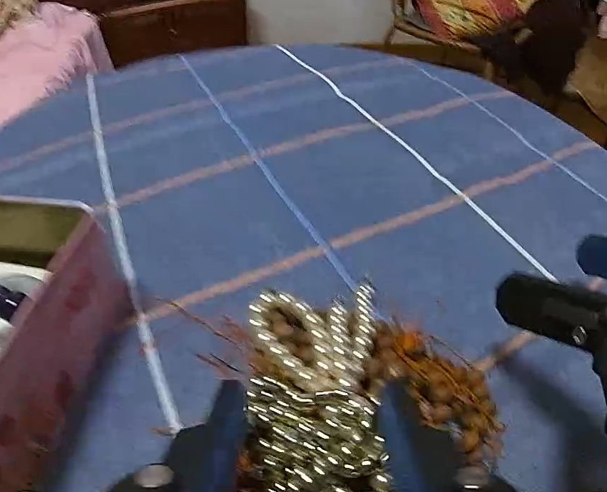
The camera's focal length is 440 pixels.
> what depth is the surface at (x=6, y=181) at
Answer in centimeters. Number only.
25.4
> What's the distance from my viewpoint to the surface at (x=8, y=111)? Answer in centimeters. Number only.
74.1
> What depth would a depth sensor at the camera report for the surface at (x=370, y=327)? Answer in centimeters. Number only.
15.5
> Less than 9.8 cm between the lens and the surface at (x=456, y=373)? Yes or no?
No
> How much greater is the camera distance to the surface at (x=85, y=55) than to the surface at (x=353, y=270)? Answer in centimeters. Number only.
92.8
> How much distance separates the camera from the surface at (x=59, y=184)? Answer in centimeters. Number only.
25.1
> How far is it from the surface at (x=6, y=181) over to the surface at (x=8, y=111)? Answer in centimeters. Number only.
68.2
